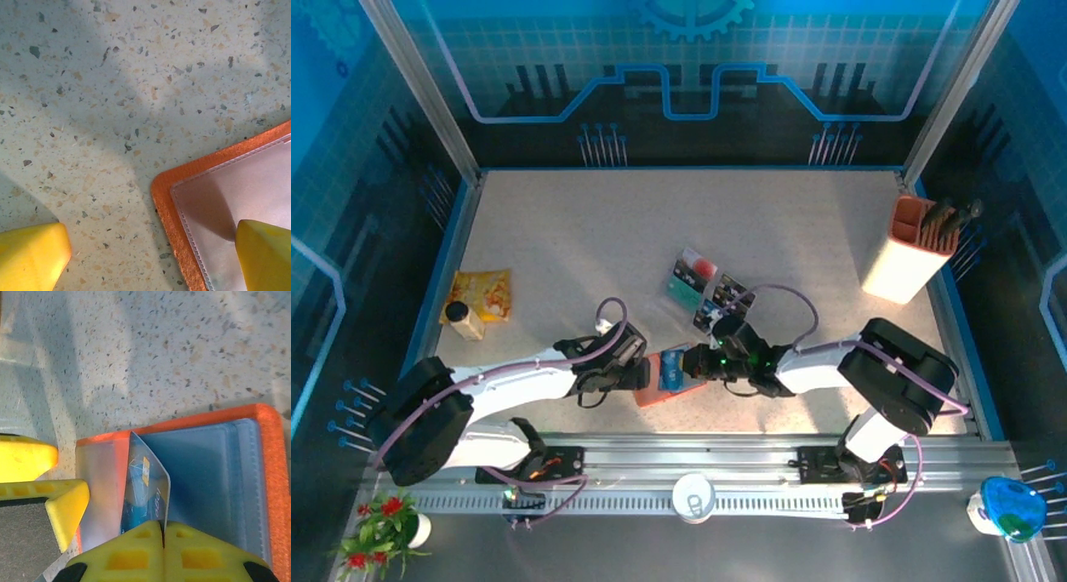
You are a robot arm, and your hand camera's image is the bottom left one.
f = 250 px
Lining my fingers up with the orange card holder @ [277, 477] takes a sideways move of 3.7 centimetres right.
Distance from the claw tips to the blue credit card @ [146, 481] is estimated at 2.9 centimetres.
